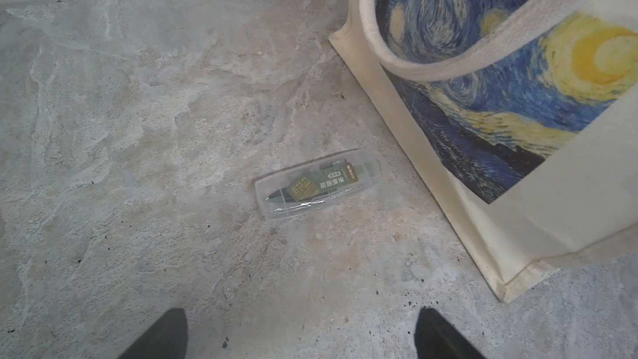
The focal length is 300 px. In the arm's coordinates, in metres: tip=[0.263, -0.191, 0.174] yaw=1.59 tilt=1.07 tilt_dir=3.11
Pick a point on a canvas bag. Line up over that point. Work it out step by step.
Canvas bag: pixel (571, 166)
Where the gripper would land: (284, 345)
Gap right in the image: about 0.162 m
Gap up in the image: about 0.079 m
Image right, in the arm's axes = (cos(yaw), sin(yaw)) = (cos(1.59), sin(1.59)) = (-0.019, 1.000)
Image up, in the arm's axes = (-sin(yaw), cos(yaw)) = (-1.000, -0.019)
Move = gap right * image right + gap up * image up = 0.162 * (-0.019, 1.000) + 0.079 * (-1.000, -0.019) = (-0.082, 0.160) m
Target = tip + move = (0.263, -0.191) + (-0.082, 0.160) = (0.181, -0.031) m
Length of the move = sqrt((-0.082)^2 + 0.160^2) = 0.180 m
Lined up to begin with (within 0.02 m)? 0.180 >= 0.02, so no
